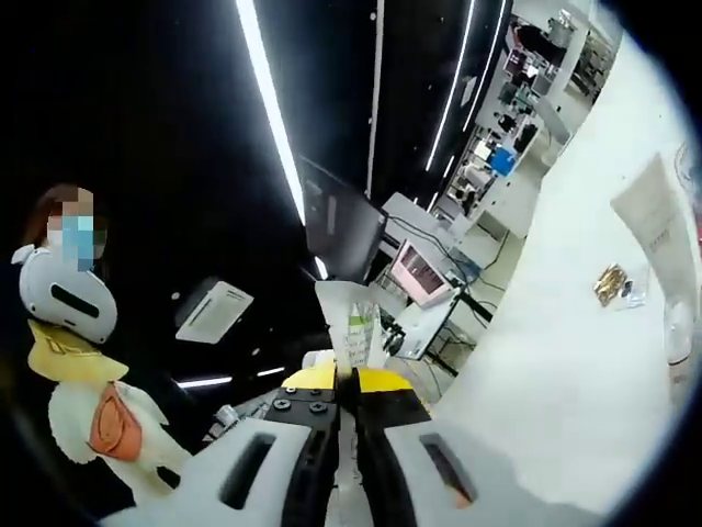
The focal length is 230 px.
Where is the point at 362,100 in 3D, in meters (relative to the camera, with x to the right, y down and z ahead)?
(0.186, -2.141, 2.486)

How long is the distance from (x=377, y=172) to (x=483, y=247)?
2.321 m

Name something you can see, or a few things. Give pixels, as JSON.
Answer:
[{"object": "toy", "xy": [75, 362]}, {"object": "clear bottle", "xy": [681, 329]}, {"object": "wrapper", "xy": [611, 283]}]

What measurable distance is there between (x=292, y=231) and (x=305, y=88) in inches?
78.35

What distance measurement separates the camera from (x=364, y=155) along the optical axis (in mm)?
3434

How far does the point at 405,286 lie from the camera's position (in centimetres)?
99.8

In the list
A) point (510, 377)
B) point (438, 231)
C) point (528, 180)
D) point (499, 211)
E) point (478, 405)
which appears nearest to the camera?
point (510, 377)

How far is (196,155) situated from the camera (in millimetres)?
1545

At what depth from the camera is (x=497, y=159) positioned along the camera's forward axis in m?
2.184

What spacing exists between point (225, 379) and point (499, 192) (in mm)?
5545

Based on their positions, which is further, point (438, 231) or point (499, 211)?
point (438, 231)

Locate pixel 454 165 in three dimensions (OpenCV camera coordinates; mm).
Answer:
(2936, -2735, 5518)

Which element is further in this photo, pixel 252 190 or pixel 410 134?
pixel 410 134

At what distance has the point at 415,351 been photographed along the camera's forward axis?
65.3 cm

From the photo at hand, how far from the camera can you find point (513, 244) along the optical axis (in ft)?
9.161

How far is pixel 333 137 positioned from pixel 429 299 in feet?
8.502

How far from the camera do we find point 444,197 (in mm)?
5655

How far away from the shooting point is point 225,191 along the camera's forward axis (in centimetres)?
205.1
